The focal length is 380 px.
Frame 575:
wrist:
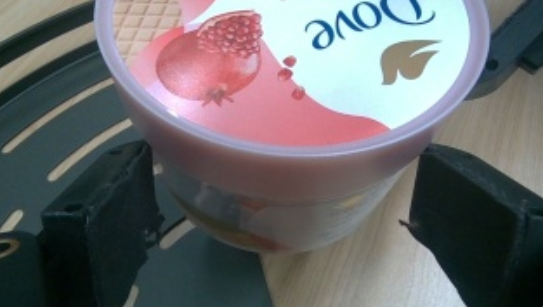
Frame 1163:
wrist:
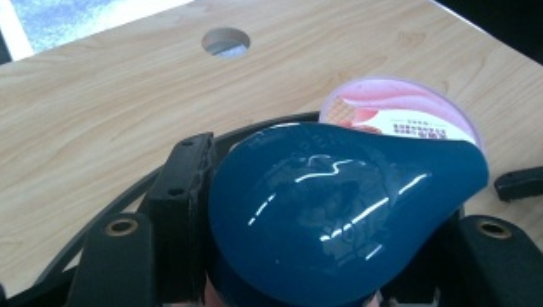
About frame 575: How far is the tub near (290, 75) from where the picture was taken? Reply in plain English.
The distance from the camera to the tub near (290, 75) is 7.3 cm.
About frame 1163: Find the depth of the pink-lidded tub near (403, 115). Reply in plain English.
The photo places the pink-lidded tub near (403, 115) at a depth of 23.4 cm.
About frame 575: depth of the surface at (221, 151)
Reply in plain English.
The surface at (221, 151) lies at roughly 6.6 cm from the camera.
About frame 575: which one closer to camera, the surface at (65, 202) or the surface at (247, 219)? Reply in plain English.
Depth-wise, of the surface at (65, 202) and the surface at (247, 219), the nearer is the surface at (65, 202).
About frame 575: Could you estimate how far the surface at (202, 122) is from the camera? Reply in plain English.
The range from the camera to the surface at (202, 122) is 6.8 cm.
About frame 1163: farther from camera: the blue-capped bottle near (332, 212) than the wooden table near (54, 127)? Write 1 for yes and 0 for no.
0
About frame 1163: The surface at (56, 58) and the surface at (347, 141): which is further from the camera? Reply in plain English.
Between the surface at (56, 58) and the surface at (347, 141), the greater distance from the camera belongs to the surface at (56, 58).
